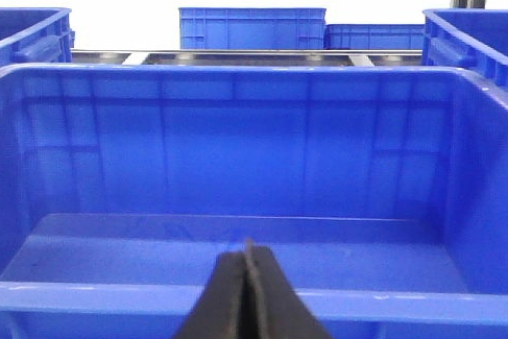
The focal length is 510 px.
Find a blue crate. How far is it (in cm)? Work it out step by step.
Pixel: (208, 28)
Edges: (180, 28), (323, 28)
Size in the image = 323 - 180 = 143 px
True size: about 42.2 cm
Depth = focal length * true size / size in the image = 510 * 42.2 / 143 = 150.5 cm
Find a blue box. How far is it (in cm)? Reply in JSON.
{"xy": [66, 238], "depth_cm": 50.0}
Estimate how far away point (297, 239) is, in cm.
49.8
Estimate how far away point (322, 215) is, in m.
0.53
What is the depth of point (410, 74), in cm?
46.9
